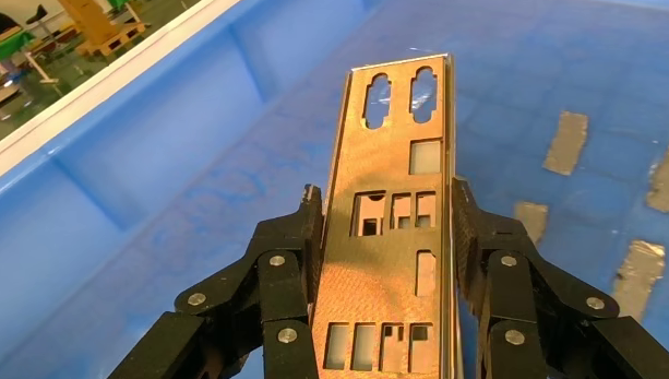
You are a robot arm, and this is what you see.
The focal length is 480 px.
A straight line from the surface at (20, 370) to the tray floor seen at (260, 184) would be 14 cm long.
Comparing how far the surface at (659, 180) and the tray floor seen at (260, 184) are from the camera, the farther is the tray floor seen at (260, 184).
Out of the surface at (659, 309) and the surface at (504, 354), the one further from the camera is the surface at (659, 309).
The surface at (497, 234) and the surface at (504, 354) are 5 cm apart.
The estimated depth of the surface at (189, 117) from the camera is 26 cm.
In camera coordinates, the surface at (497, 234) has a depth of 13 cm.
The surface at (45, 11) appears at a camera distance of 268 cm.
